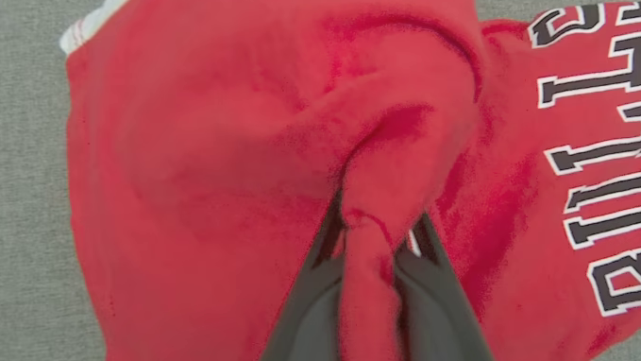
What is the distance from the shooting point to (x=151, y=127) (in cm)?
12.9

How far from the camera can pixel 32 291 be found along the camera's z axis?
21.3 cm

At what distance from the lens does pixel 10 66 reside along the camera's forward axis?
0.23 m

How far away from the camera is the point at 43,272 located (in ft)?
0.70

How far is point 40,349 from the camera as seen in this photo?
0.21 meters

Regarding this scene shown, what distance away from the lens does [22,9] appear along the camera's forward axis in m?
0.23

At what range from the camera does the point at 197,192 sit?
0.13 m
